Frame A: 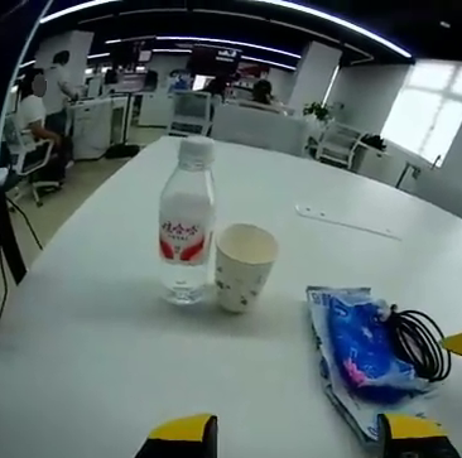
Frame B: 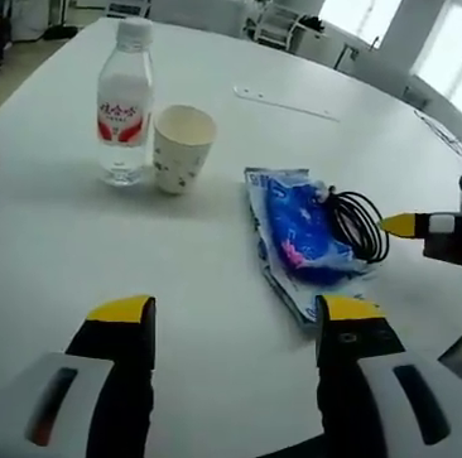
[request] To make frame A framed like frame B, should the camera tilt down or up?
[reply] Down.
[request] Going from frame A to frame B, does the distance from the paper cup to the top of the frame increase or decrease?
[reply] Decrease.
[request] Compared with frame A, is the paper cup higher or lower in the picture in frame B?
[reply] Higher.
